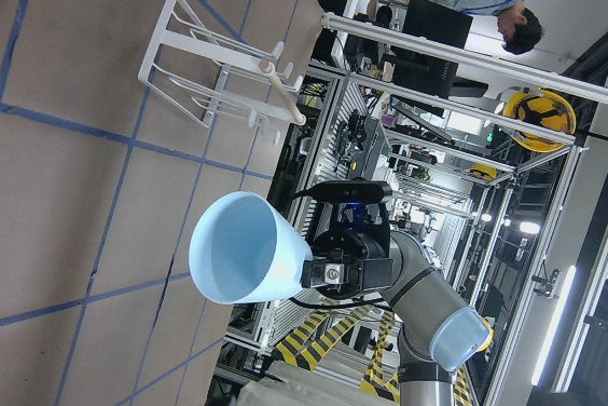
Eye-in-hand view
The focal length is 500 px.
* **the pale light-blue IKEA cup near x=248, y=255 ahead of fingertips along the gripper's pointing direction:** 0.22 m
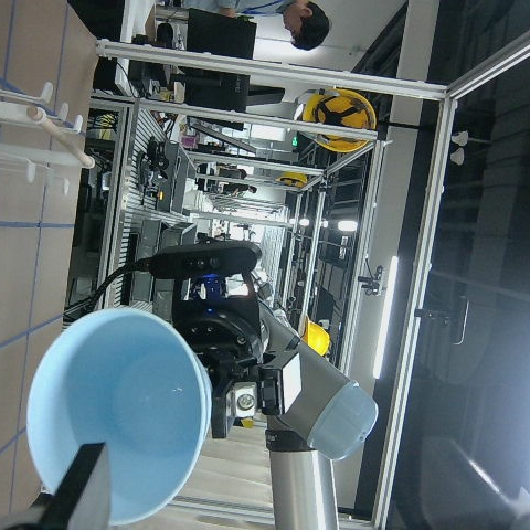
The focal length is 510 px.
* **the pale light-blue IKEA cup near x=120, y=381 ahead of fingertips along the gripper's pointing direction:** 0.07 m
